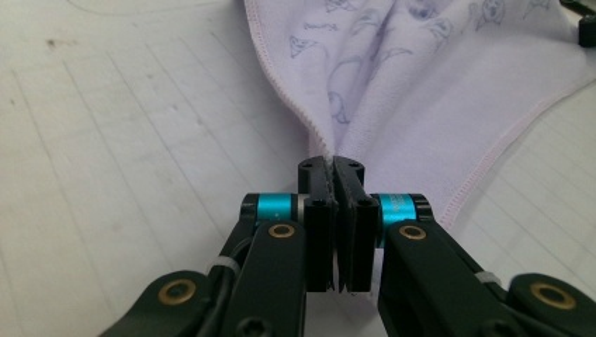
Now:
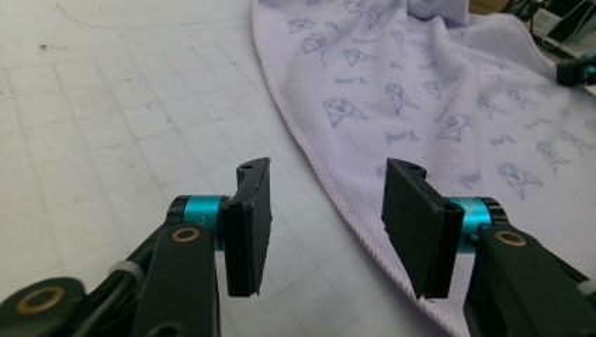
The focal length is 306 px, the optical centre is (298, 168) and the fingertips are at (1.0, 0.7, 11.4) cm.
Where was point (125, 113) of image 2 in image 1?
[152, 116]
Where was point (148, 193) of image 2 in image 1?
[191, 212]
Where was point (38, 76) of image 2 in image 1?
[51, 79]
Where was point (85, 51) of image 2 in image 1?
[97, 44]
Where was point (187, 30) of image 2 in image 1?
[204, 11]
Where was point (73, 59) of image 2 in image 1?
[86, 55]
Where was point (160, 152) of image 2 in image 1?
[197, 161]
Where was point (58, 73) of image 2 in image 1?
[72, 74]
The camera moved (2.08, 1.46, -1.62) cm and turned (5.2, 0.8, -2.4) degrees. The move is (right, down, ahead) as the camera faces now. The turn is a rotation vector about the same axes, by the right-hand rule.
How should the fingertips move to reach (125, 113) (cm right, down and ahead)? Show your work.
Match in image 1: (152, 116)
Lens distortion: small
With the camera's turn undone = (152, 116) rotated by (-5.2, -0.8, 2.4) degrees = (150, 138)
Shift in x = 150 − 125 = 25 px
Pixels from centre = 150 − 298 = -148 px
Depth = (focal length × move right − pixels from centre × move ahead) / shift = (306 × 2.08 − (-148) × (-1.62)) / 25 = (636.48 − 239.76) / 25 = 396.72 / 25 = 15.9 cm
Right of the camera = (x − centre x) × depth / focal length = (125 − 298) × 15.9 / 306 = -9.0 cm
Down from the camera = (y − centre y) × depth / focal length = (113 − 168) × 15.9 / 306 = -2.9 cm
Offset = (right, down, depth) − fingertips = (-9.0, -2.9, 15.9) − (1.0, 0.7, 11.4) = (-10.0, -3.6, 4.5) cm
If I closed now, would that point be between the fingertips? no
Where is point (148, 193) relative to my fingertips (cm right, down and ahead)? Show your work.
Match in image 1: (191, 212)
Lens distortion: small
With the camera's turn undone = (191, 212) rotated by (-5.2, -0.8, 2.4) degrees = (182, 236)
Shift in y = 236 − 193 = 43 px
Pixels from centre = 236 − 168 = 68 px
Depth = (focal length × move down − pixels from centre × move ahead) / shift = (306 × 1.46 − 68 × (-1.62)) / 43 = (446.76 − (-110.16)) / 43 = 556.92 / 43 = 13.0 cm
Right of the camera = (x − centre x) × depth / focal length = (148 − 298) × 13.0 / 306 = -6.4 cm
Down from the camera = (y − centre y) × depth / focal length = (193 − 168) × 13.0 / 306 = 1.1 cm
Offset = (right, down, depth) − fingertips = (-6.4, 1.1, 13.0) − (1.0, 0.7, 11.4) = (-7.4, 0.4, 1.6) cm
If I closed now, would that point be between the fingertips? no
